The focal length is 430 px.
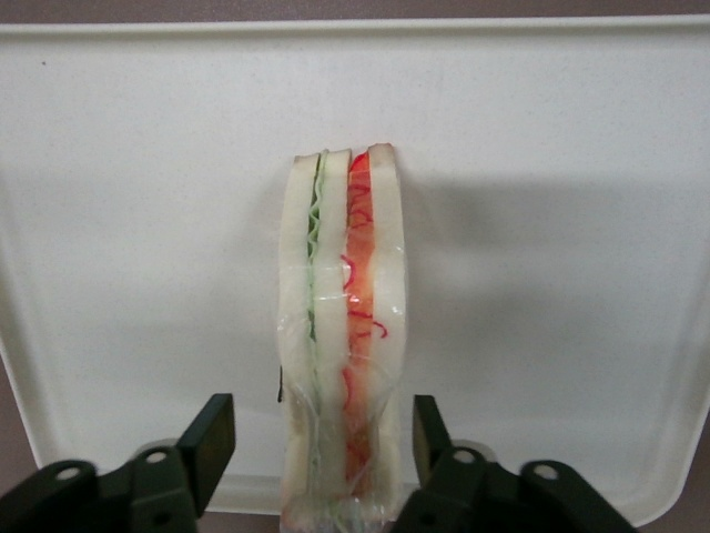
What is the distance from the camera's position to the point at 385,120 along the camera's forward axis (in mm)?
193

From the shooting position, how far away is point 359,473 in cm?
13.8

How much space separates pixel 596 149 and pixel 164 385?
257mm

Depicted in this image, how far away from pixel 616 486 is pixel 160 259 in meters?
0.291

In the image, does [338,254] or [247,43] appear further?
[247,43]

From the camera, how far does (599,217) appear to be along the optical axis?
7.94 inches

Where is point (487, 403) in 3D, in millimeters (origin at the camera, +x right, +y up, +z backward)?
(72, -73, -240)

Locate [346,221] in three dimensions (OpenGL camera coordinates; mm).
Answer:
(-4, 20, -169)

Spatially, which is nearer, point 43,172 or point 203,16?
point 203,16

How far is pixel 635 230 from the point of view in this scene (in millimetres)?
203

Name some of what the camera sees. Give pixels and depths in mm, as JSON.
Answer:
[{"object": "sandwich", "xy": [341, 332], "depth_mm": 152}]

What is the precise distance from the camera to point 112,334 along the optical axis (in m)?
0.240

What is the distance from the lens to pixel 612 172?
19.5 cm

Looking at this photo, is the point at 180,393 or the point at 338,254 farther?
the point at 180,393

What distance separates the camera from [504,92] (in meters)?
0.186

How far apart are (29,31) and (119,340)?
15.3cm

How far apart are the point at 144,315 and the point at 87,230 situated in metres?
0.053

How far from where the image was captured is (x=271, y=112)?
19.5cm
